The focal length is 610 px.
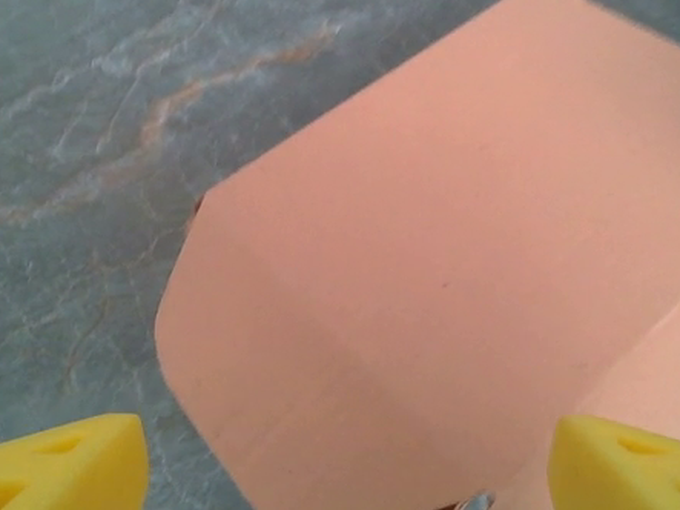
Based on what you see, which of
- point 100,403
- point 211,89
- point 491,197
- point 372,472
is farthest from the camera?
point 211,89

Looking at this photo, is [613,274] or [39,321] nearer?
[613,274]

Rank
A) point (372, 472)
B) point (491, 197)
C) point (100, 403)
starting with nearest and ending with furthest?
point (372, 472), point (491, 197), point (100, 403)

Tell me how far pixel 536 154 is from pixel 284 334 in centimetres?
8.2

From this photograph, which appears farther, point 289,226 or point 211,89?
point 211,89

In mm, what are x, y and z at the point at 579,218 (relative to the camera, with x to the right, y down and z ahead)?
(59, -9, 149)

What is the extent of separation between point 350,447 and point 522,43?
13.2 cm

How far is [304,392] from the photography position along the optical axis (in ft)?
0.433

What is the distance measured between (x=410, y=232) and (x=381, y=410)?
44mm

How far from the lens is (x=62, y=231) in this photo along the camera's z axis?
0.637 ft

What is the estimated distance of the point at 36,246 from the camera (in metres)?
0.191

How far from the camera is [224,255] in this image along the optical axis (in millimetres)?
152

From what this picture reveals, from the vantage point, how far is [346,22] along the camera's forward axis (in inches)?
9.16

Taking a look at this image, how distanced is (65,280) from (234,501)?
0.282ft

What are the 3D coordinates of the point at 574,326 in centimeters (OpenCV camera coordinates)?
(5.2, 1.6, 13.5)

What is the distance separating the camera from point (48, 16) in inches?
8.28

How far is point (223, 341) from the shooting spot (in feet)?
0.462

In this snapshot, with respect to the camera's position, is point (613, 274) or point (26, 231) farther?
point (26, 231)

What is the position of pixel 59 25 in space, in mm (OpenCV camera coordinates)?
(-101, -82, 210)

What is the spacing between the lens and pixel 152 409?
18.7 cm

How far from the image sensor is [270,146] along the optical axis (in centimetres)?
21.4

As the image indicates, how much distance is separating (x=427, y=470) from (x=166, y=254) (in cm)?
11.4

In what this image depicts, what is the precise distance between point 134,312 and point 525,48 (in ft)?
0.485
